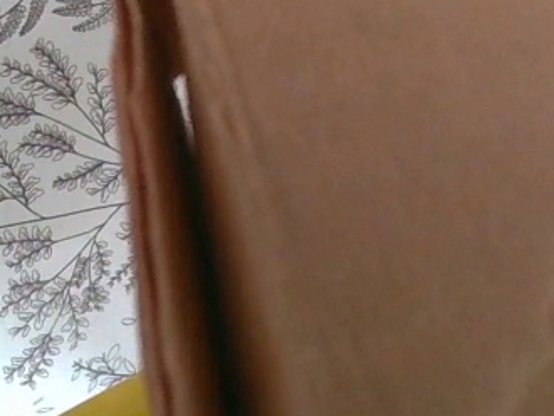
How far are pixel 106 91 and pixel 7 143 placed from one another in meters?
0.035

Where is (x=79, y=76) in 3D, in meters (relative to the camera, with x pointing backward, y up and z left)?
(-0.193, 0.040, 0.060)

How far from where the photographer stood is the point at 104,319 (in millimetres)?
221

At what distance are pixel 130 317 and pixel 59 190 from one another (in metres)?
0.055

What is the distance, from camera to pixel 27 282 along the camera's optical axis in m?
0.198

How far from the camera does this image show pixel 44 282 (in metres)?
0.202

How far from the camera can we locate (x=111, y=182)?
0.209 metres

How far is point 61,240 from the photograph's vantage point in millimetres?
202

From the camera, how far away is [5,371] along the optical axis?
20.1cm

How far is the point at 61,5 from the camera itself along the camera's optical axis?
183 mm

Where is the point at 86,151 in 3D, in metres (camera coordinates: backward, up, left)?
(-0.200, 0.018, 0.059)

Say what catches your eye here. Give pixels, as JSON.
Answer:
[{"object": "box wall", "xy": [462, 190]}]

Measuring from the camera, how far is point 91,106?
0.198 meters
